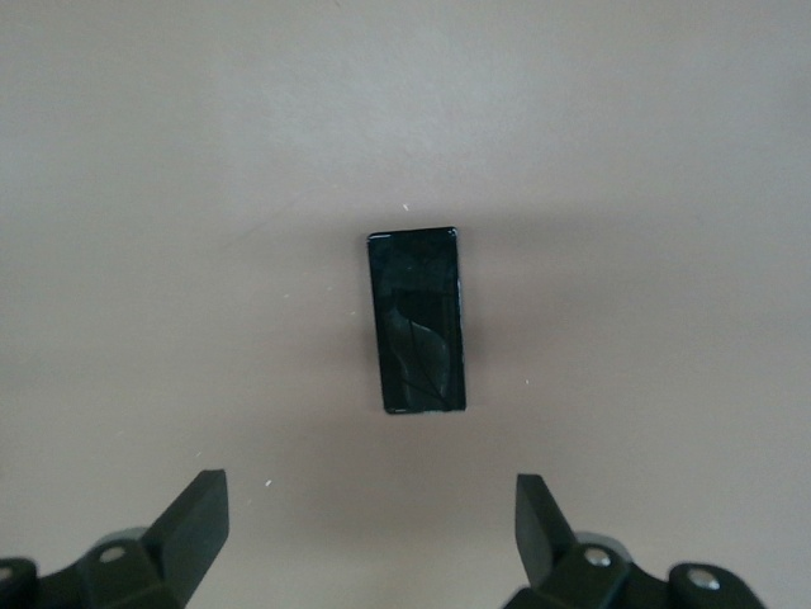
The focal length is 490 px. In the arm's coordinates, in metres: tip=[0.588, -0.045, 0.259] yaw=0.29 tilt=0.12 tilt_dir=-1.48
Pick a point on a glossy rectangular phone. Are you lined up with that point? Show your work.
Glossy rectangular phone: pixel (417, 321)
Spot straight below the gripper: (399, 308)
Error right in the image ~ 0.015 m
Error up in the image ~ -0.011 m
Image right, in the arm's axes = (cos(yaw), sin(yaw)) = (cos(0.29), sin(0.29)) = (0.958, 0.286)
Image up, in the arm's axes = (-sin(yaw), cos(yaw)) = (-0.286, 0.958)
Move = error right * image right + error up * image up = 0.015 * (0.958, 0.286) + (-0.011) * (-0.286, 0.958) = (0.018, -0.006) m
Goal = tip + move = (0.588, -0.045) + (0.018, -0.006) = (0.606, -0.051) m
Distance to move = sqrt(0.018**2 + (-0.006)**2) = 0.019 m
Lined up (within 0.02 m)? 0.019 < 0.02, so yes
